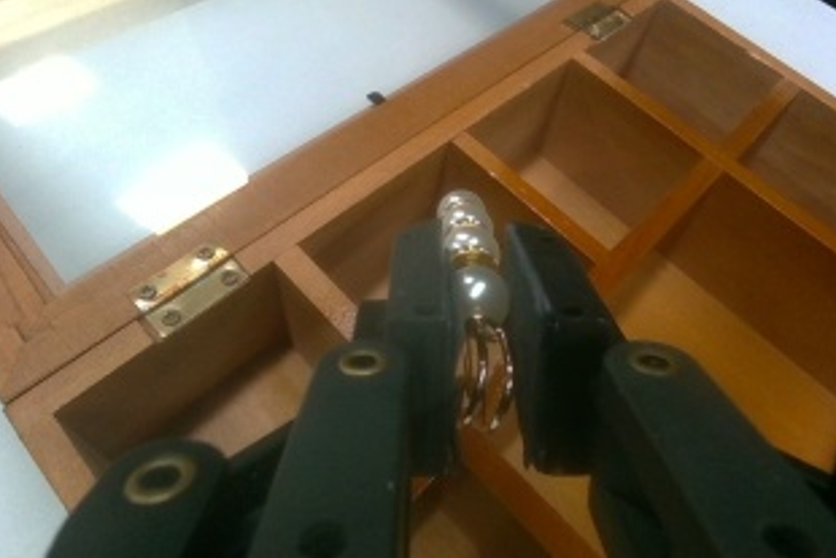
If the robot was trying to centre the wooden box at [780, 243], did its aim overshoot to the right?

No.

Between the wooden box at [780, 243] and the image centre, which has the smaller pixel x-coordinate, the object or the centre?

The centre.

